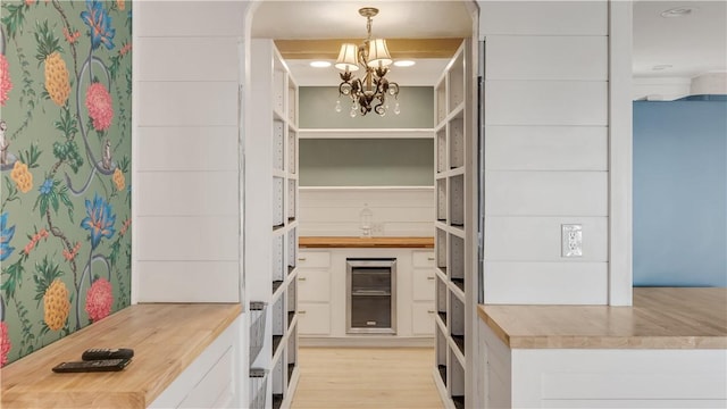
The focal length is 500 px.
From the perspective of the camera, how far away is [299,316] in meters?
4.39

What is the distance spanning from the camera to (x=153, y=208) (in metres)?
1.94

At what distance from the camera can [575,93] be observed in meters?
1.95

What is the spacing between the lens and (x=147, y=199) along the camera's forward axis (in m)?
1.94

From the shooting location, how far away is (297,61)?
13.7 feet

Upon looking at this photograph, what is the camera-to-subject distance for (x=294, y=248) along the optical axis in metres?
3.56

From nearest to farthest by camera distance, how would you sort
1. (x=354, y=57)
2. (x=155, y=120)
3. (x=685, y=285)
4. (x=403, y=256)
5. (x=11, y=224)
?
(x=11, y=224) → (x=155, y=120) → (x=685, y=285) → (x=354, y=57) → (x=403, y=256)

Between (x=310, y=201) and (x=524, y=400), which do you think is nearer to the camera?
(x=524, y=400)

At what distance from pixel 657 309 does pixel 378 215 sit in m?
3.41

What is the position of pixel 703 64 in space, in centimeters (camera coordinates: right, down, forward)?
(269, -111, 393)

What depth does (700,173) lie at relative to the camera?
231 cm

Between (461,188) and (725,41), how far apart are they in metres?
2.11

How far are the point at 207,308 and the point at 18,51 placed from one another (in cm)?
103

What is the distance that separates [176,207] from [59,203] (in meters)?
0.55

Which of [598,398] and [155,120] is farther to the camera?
[155,120]

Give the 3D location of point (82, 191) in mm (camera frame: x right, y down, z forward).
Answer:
(-870, -40, 1539)

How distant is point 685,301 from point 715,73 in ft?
9.89

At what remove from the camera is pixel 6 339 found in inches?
47.1

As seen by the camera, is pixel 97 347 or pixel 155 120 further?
pixel 155 120

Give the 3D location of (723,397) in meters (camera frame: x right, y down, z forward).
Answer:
(1.10, 0.59, 1.52)

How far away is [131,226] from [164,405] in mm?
930

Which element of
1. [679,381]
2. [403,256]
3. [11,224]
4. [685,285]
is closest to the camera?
[11,224]

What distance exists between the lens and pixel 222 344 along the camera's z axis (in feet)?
5.69
